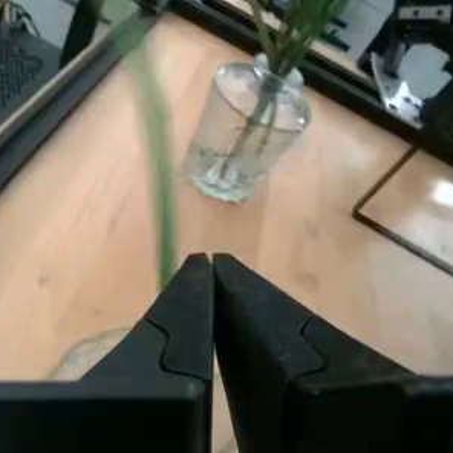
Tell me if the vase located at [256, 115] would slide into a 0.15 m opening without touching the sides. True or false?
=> True
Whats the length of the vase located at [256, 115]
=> The object referred to as the vase located at [256, 115] is roughly 0.095 m long.
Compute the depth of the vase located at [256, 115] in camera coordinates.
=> The camera depth at the vase located at [256, 115] is 0.315 m.
